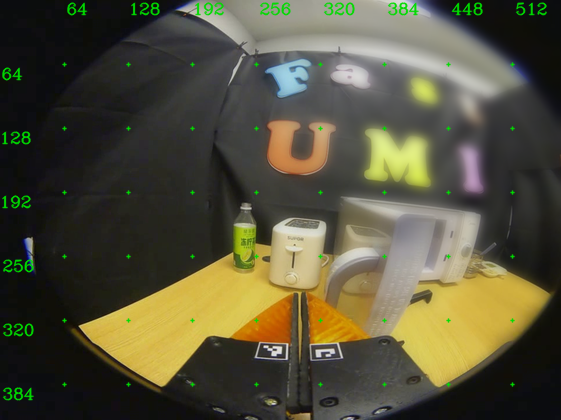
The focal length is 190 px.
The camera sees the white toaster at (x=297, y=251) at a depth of 38.0 cm.
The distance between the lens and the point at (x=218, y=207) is 87.4 cm.
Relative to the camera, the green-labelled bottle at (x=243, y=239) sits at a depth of 46.2 cm.
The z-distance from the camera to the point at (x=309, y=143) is 76.8 cm.
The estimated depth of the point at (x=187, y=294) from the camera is 32.7 cm.
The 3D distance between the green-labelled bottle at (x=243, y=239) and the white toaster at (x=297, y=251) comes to 15.2 cm.
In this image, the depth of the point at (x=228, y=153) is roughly 84.3 cm.
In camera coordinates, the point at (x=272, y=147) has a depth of 80.2 cm.
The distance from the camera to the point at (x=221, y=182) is 86.8 cm.
